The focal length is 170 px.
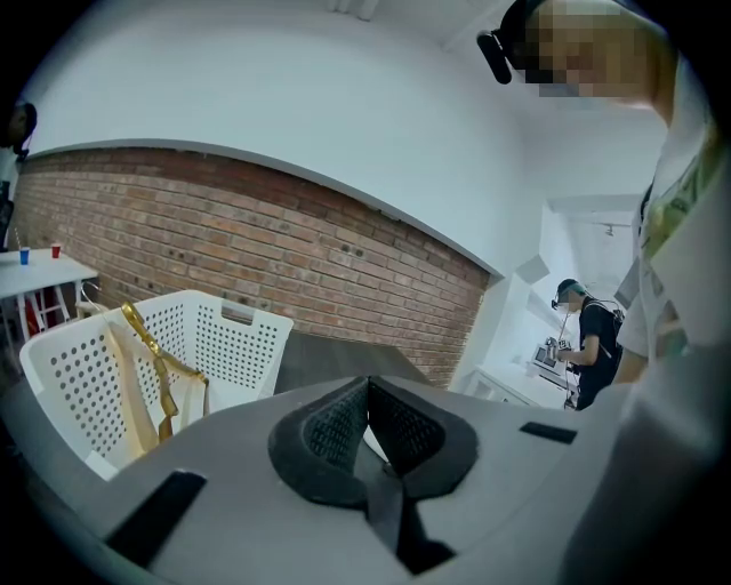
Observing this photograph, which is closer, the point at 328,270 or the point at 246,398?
the point at 246,398

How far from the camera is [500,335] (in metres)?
1.12

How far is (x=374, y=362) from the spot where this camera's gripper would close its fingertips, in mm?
671

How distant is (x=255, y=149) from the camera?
0.46 m

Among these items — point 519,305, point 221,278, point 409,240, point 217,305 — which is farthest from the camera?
point 519,305

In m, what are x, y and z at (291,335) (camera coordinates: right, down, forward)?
(-0.332, 0.196, 0.718)

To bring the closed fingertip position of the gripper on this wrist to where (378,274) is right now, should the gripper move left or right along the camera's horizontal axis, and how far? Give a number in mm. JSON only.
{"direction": "right", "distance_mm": 53}

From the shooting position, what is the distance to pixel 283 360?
52.6 cm

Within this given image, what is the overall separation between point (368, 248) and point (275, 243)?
428 millimetres

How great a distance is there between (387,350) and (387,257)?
49.6 cm

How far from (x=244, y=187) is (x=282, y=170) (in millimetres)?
184

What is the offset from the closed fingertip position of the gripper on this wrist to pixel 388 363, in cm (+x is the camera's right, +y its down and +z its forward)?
(9.4, 27.9, 64.0)

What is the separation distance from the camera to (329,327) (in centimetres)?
83.4

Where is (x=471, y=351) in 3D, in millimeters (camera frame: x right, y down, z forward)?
(828, 476, 1204)

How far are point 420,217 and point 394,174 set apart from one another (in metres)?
0.23

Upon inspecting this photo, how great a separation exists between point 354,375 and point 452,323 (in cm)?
86.3

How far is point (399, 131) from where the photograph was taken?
621 millimetres

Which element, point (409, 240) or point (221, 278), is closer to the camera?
point (221, 278)

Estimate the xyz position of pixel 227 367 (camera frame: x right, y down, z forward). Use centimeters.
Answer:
(-32.1, 17.6, 31.6)

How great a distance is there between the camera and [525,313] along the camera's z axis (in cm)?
124.5

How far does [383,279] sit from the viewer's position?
888 mm

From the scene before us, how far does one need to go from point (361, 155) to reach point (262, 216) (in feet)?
1.60

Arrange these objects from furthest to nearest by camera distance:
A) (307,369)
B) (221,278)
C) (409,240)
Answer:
(409,240), (221,278), (307,369)

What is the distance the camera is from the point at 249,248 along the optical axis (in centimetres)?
64.5

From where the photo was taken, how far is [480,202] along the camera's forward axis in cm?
85.7

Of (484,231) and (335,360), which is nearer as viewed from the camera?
(335,360)

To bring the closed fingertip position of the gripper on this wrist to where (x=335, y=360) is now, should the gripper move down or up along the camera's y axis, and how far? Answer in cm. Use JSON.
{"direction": "down", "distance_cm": 21.8}
